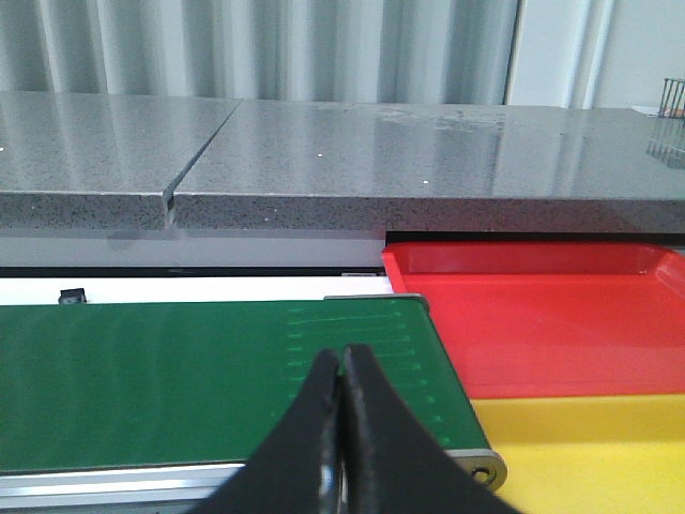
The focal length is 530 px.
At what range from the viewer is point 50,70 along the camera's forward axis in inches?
42.31

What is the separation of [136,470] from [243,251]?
331 mm

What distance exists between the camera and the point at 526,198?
0.542 meters

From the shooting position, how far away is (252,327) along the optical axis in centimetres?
35.2

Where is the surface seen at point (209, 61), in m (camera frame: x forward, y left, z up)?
(1.112, 0.273, 0.384)

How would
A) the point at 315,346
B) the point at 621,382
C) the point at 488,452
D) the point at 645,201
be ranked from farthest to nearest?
1. the point at 645,201
2. the point at 621,382
3. the point at 315,346
4. the point at 488,452

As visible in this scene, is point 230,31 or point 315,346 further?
point 230,31

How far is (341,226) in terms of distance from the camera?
541 millimetres

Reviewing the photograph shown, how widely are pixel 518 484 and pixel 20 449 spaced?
10.72 inches

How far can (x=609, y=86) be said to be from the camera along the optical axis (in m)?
1.114

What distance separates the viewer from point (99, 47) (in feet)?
3.502

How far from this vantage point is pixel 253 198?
0.521m

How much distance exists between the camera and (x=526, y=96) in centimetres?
112.4

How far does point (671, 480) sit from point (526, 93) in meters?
0.939

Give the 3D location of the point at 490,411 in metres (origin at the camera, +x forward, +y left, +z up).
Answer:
(0.346, -0.099, -0.109)

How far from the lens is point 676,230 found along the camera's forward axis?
56.6 centimetres

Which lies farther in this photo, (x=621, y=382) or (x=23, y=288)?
(x=23, y=288)

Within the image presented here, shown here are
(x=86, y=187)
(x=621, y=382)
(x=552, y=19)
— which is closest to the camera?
(x=621, y=382)

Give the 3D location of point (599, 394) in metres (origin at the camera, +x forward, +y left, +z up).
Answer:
(0.353, -0.173, -0.099)

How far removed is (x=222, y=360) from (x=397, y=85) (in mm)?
935

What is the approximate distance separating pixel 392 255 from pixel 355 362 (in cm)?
45.7

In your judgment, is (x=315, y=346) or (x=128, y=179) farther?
(x=128, y=179)

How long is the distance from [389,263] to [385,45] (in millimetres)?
684
